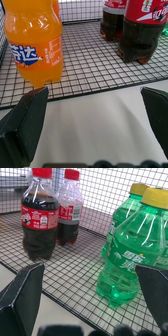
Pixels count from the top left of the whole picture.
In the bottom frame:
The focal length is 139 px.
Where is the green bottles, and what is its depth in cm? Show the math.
Pixel: (133, 252)
Edge pixels: (113, 233), (157, 259)
Apparent size = √((157 − 113)² + (259 − 233)²) = 51 px
Physical size ≈ 5.7 cm
Distance = focal length × physical size ÷ apparent size = 139 × 5.7 ÷ 51 = 15.5 cm
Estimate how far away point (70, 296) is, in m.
0.22
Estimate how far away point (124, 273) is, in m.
0.17
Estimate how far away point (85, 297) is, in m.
0.22
